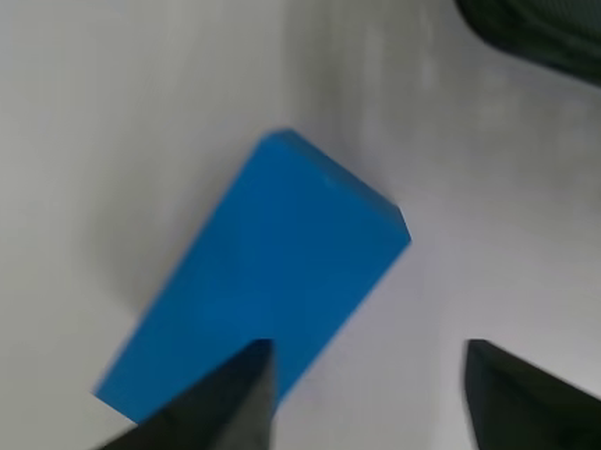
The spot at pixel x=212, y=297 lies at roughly 12.6 centimeters from the camera.
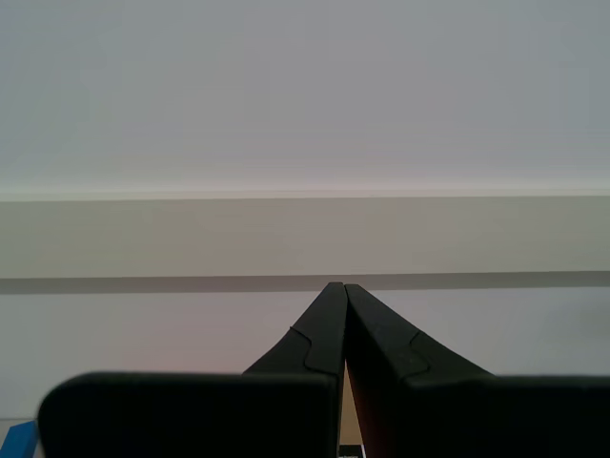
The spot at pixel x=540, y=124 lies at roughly 36.8 centimeters from the camera.
